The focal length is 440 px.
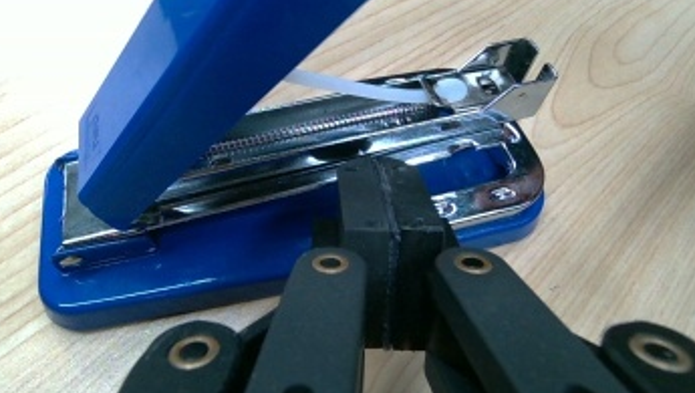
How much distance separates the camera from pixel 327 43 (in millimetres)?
168

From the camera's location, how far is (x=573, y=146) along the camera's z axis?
0.493 feet

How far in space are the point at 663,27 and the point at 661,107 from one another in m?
0.054

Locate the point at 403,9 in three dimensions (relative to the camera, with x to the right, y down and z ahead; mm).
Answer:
(24, -80, 185)

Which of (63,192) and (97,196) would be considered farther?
(63,192)

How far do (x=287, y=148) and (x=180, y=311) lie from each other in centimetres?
4.7

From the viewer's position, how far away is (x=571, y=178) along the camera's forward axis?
143mm

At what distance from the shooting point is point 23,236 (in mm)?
113

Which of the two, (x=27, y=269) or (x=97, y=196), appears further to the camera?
(x=27, y=269)

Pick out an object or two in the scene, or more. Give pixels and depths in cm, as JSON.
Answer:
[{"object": "chrome staple channel", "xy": [357, 129], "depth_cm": 10.4}]

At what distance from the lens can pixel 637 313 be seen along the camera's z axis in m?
0.120

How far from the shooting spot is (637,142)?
15.4 centimetres

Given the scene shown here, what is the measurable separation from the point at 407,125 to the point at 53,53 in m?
0.133

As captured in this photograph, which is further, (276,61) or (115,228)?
(115,228)

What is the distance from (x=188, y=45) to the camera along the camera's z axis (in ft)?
0.195

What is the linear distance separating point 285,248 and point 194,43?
0.194 feet

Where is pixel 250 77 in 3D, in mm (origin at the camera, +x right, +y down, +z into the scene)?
(-14, -17, 62)

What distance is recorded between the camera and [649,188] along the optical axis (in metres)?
0.143
